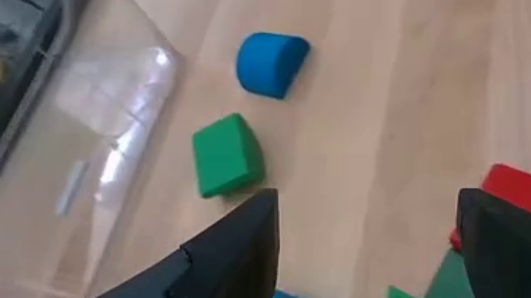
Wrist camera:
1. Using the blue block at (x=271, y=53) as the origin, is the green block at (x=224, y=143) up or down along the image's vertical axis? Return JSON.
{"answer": "down"}
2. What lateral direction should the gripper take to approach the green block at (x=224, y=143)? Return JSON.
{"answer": "left"}
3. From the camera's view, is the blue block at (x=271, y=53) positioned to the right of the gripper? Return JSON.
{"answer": false}
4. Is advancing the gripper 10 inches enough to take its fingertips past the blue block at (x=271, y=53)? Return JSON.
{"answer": true}
